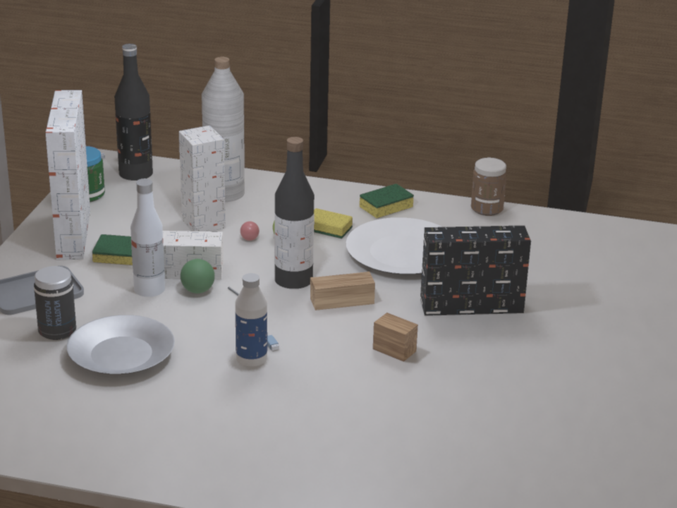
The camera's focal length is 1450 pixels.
Please verify whether the lens is less than 5 meters from the sponge seen at (x=386, y=200).
yes
Please verify whether the lens is less than 6 meters from pixel (x=202, y=242).
yes
Please verify whether the lens is less than 5.5 meters from the block seen at (x=395, y=336).
yes
Please verify whether the lens is less than 2 meters from pixel (x=164, y=285).
no
